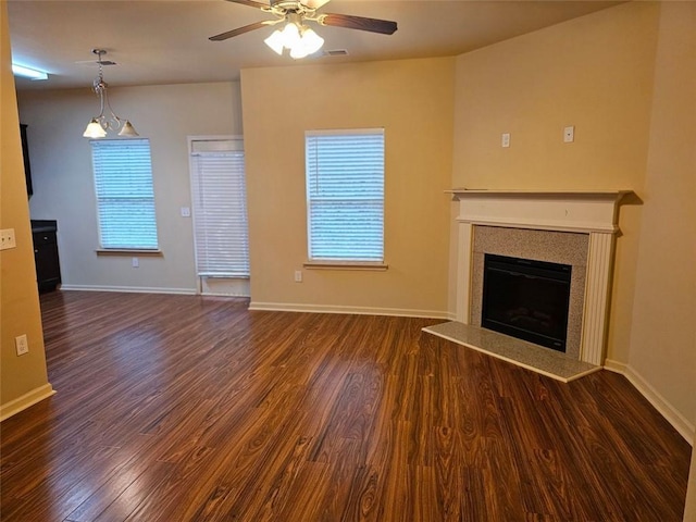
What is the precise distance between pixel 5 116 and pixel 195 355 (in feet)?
6.94

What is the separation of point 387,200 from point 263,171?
144 cm

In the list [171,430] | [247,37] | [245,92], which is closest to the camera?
[171,430]

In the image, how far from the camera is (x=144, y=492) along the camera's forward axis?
1905 millimetres

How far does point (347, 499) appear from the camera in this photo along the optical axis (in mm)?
1856

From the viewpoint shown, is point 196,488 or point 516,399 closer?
point 196,488

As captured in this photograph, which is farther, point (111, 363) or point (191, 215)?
point (191, 215)

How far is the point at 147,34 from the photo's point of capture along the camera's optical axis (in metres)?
3.43

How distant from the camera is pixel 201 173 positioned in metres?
5.27

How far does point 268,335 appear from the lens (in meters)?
3.98

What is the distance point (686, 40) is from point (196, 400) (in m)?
3.75

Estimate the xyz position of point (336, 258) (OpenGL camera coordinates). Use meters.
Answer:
(-0.13, 0.03, -4.66)

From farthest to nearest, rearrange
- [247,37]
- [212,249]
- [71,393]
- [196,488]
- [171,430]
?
[212,249] → [247,37] → [71,393] → [171,430] → [196,488]

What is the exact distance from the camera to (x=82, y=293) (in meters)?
5.72

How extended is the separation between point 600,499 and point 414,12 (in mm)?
3198

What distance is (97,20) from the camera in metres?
3.14

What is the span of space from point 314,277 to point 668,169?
3.30m

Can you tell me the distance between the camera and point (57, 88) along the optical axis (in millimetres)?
5398

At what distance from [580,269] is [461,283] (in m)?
1.16

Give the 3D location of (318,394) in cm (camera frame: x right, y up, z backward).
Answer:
(-20, -91, -281)

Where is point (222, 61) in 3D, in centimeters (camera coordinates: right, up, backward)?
(-129, 205, -421)

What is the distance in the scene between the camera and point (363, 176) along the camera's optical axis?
176 inches

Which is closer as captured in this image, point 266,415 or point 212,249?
point 266,415
